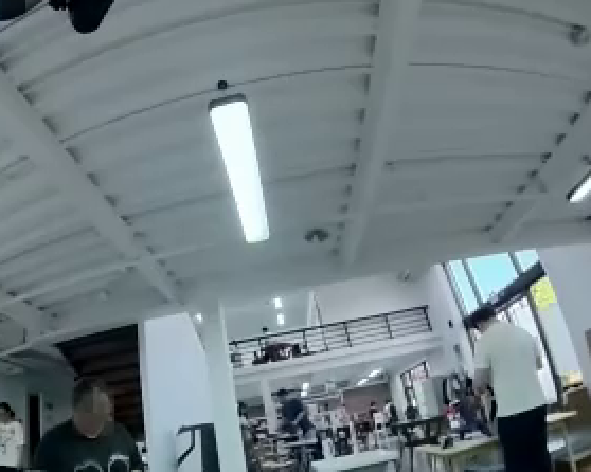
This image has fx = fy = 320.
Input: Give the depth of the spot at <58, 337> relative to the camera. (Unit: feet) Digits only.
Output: 10.3
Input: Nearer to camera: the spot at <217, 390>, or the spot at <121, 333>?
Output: spot at <217, 390>
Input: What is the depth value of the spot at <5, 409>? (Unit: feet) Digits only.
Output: 8.6
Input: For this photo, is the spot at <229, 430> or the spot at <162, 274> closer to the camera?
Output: spot at <229, 430>
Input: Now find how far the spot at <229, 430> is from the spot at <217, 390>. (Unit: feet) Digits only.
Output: 1.4
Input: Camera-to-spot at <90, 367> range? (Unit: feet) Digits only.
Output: 11.7
